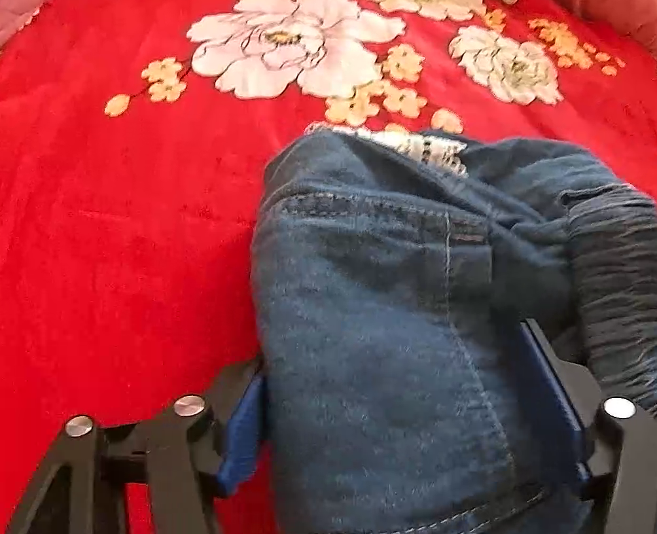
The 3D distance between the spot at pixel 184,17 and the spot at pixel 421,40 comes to 194 mm.
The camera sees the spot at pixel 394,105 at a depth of 228 mm.
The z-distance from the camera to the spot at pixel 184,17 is 267 mm.
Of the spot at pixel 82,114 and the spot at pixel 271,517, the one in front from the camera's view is the spot at pixel 271,517.
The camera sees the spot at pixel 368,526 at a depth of 80 mm.
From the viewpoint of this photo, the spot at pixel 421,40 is 272 mm away.
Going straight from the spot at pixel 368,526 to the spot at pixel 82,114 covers 254 mm.
